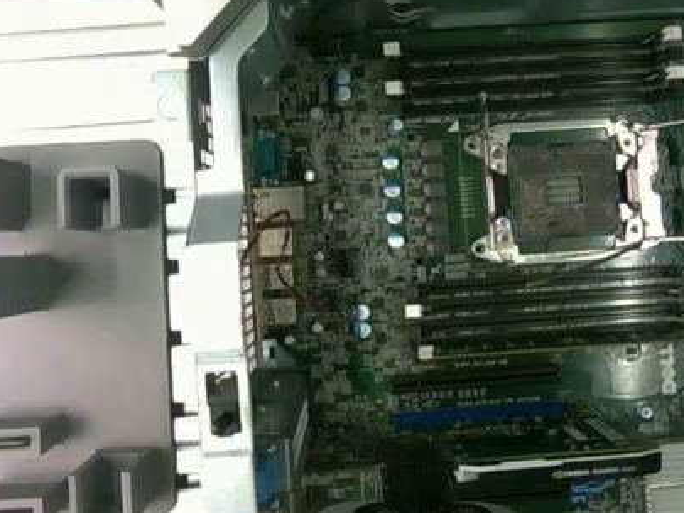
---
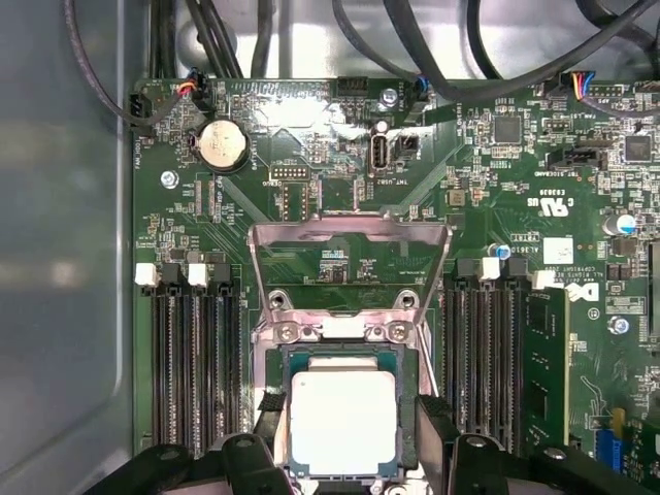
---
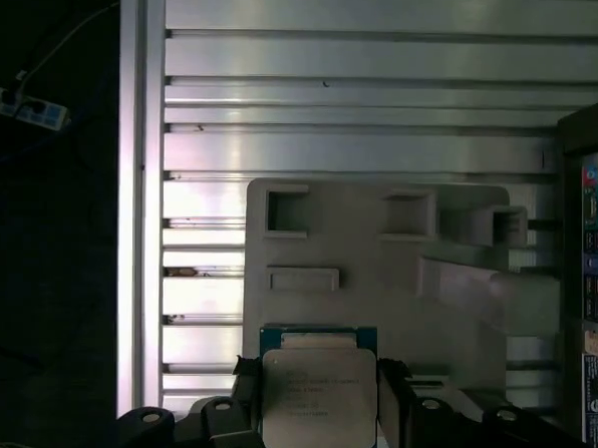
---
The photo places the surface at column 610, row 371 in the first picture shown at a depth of 0.356 m.
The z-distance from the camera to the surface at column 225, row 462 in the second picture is 0.096 m.
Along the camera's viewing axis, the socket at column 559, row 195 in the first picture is 0.352 m out.
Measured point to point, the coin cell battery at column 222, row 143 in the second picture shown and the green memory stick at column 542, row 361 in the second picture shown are 0.157 m apart.
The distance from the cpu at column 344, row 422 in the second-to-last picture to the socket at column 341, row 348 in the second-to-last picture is 0.031 m.
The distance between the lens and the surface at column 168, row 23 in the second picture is 0.193 m.
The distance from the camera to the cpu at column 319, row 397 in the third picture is 0.148 m.
